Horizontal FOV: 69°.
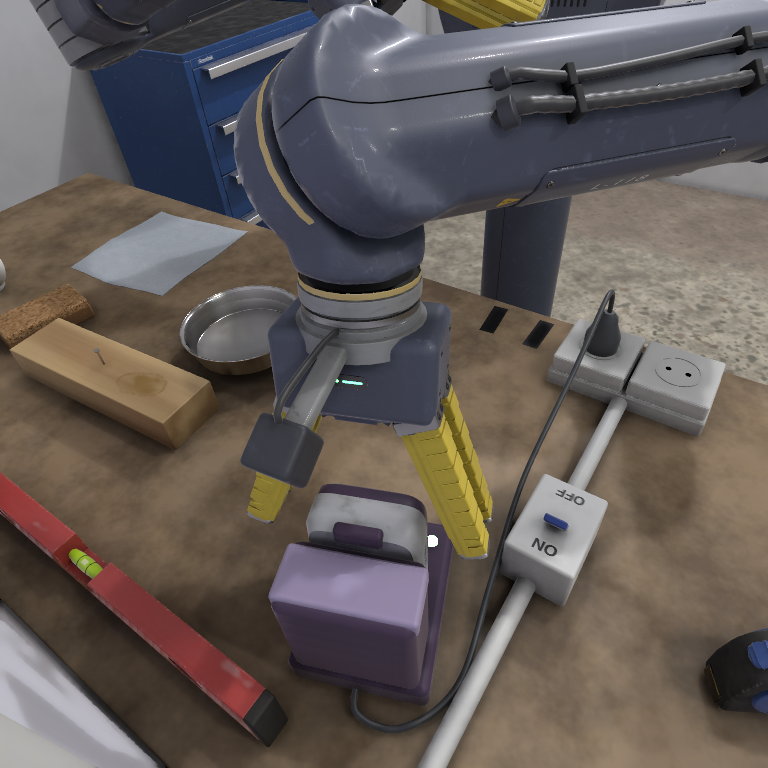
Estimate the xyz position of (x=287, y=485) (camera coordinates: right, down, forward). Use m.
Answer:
(-0.061, 0.064, 0.348)

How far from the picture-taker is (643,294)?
85.45 inches

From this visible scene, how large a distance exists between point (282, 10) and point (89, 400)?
5.650ft

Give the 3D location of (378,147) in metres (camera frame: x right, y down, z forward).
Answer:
(-0.002, -0.091, 0.213)

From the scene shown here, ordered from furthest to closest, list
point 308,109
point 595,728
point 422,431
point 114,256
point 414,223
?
point 114,256, point 595,728, point 422,431, point 414,223, point 308,109

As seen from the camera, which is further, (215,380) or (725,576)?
(215,380)

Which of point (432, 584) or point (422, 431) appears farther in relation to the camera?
point (432, 584)

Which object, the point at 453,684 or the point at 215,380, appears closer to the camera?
the point at 453,684

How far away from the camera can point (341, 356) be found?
0.264 metres

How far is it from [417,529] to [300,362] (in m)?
0.134

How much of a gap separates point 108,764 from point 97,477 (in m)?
0.390

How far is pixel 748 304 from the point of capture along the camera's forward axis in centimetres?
208.4

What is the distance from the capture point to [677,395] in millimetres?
541

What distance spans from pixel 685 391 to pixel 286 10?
1.869m

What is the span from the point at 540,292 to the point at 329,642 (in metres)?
0.864

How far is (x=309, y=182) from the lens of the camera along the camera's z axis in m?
0.217

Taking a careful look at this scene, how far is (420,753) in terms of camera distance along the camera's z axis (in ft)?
1.234

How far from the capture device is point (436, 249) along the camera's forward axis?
8.234 feet

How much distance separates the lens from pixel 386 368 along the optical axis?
0.276m

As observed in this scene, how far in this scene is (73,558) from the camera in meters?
0.451

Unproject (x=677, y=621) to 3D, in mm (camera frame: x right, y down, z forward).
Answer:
(227, 183, 427)

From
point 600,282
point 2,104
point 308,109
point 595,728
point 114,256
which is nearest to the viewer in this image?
point 308,109

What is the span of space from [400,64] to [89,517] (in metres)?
0.497
